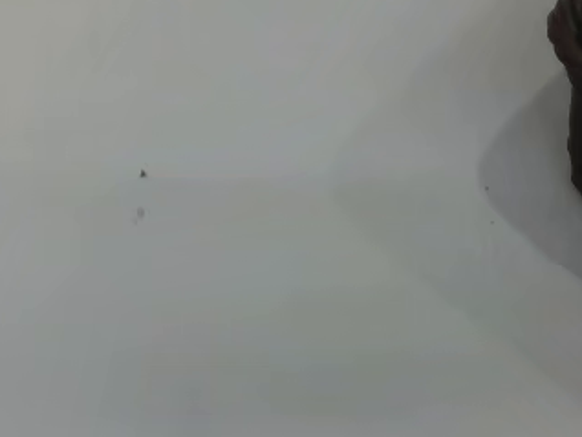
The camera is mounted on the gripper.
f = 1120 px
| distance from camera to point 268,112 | 0.526 m. |
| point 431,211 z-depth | 0.497 m. |
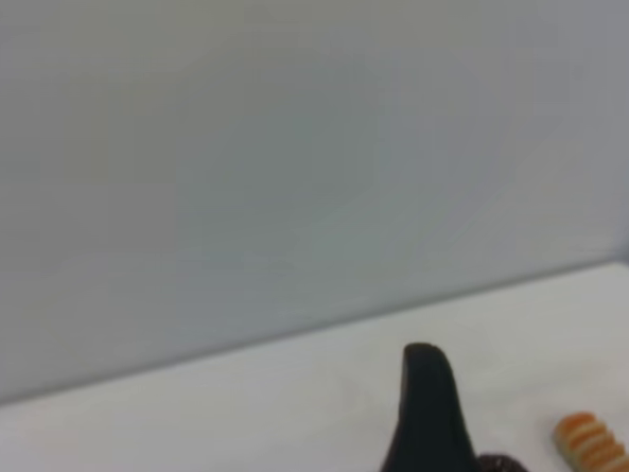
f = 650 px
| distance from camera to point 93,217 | 0.556 m. |
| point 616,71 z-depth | 0.678 m. |
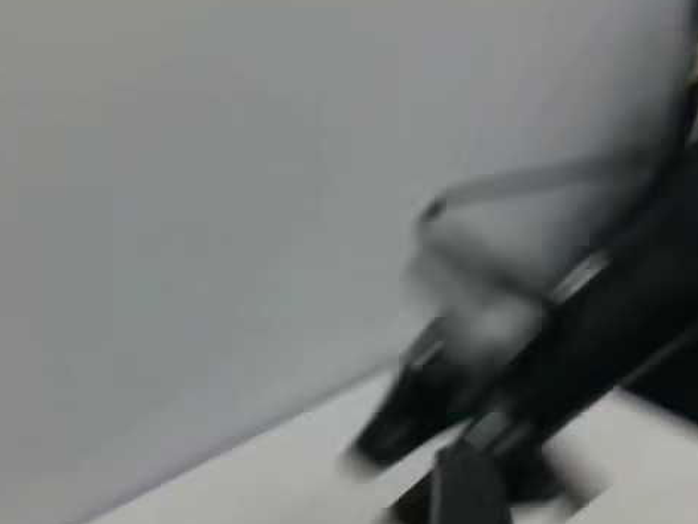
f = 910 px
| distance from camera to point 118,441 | 0.814 m. |
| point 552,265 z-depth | 1.208 m. |
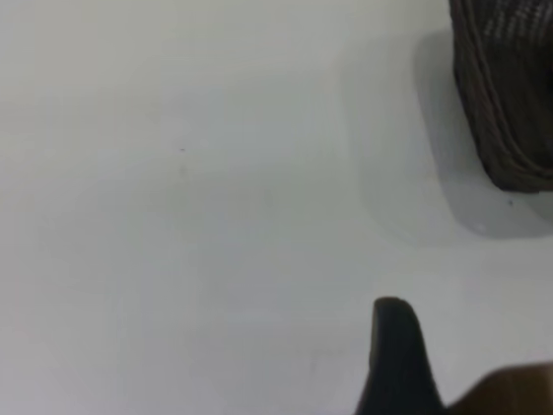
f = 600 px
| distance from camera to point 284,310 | 0.465 m. |
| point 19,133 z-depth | 0.535 m. |
